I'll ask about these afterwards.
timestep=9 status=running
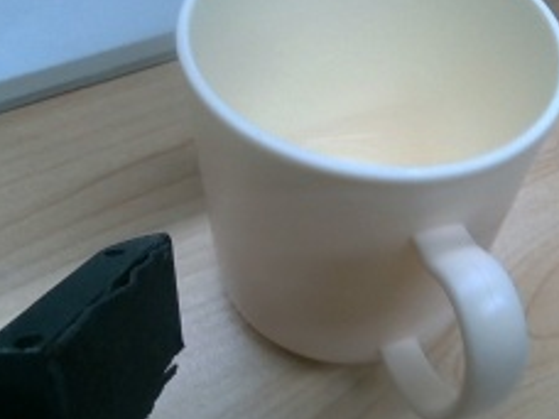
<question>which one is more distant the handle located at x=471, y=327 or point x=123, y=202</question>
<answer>point x=123, y=202</answer>
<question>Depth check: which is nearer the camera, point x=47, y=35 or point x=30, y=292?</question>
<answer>point x=30, y=292</answer>
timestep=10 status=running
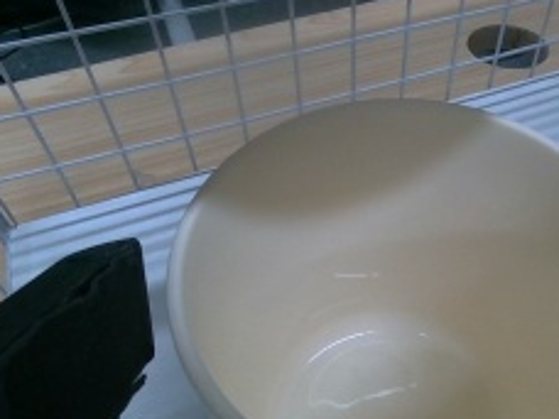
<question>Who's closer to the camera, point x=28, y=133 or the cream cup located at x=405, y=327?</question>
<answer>cream cup located at x=405, y=327</answer>
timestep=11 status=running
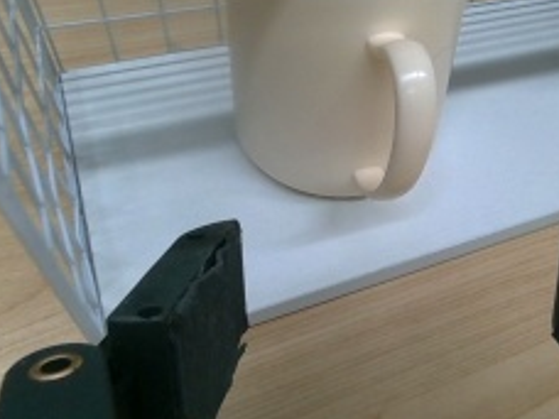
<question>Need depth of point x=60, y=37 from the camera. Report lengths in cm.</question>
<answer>30.4</answer>
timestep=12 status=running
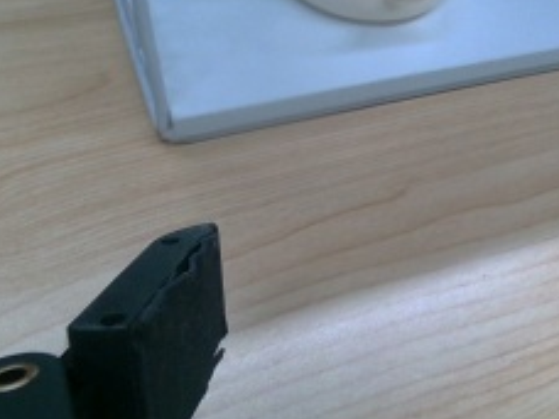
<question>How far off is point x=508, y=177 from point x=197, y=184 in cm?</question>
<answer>12.1</answer>
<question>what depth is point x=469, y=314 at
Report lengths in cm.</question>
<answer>16.8</answer>
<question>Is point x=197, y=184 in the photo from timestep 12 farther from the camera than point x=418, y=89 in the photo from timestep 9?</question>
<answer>Yes</answer>
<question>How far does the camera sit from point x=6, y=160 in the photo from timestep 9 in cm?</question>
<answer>21.1</answer>
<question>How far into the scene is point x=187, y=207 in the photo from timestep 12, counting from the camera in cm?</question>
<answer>19.2</answer>
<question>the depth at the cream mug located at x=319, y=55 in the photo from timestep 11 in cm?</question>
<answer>15.7</answer>
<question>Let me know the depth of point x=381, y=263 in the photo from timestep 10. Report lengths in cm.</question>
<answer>14.2</answer>
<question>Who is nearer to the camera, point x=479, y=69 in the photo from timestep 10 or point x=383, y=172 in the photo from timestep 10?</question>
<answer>point x=383, y=172 in the photo from timestep 10</answer>
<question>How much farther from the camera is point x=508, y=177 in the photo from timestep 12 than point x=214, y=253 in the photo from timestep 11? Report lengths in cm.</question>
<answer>11.5</answer>
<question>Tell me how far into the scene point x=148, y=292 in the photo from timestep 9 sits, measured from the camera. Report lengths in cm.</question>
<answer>8.7</answer>
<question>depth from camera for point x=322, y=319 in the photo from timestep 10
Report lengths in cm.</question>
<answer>14.9</answer>
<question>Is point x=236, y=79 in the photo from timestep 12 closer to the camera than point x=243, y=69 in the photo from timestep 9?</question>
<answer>No</answer>
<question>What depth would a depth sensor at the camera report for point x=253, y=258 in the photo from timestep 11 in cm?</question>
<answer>19.5</answer>
